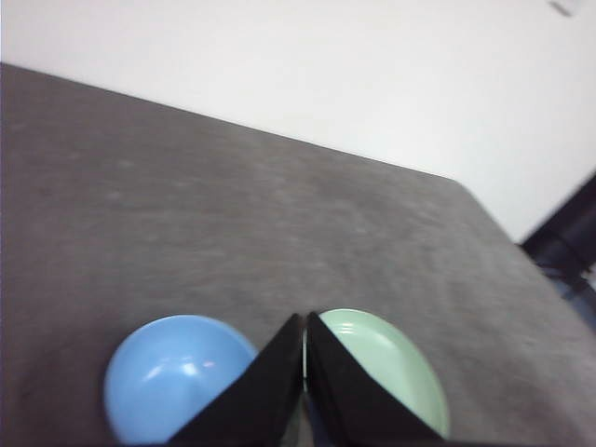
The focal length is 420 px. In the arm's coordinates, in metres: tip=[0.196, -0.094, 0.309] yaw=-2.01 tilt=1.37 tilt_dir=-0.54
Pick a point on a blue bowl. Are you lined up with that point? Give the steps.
Blue bowl: pixel (179, 360)
Spot straight below the gripper: below the image
Error right in the image ≈ -0.006 m
Error up in the image ≈ 0.187 m
Image right, in the arm's axes = (cos(yaw), sin(yaw)) = (cos(-2.01), sin(-2.01)) = (-0.425, -0.905)
Image up, in the arm's axes = (-sin(yaw), cos(yaw)) = (0.905, -0.425)
Move = error right * image right + error up * image up = -0.006 * (-0.425, -0.905) + 0.187 * (0.905, -0.425) = (0.172, -0.074) m
New position = tip + move = (0.196, -0.094) + (0.172, -0.074) = (0.368, -0.168) m
Distance to move = sqrt(0.172^2 + (-0.074)^2) = 0.187 m
Lined up (within 0.02 m)? 0.187 >= 0.02, so no
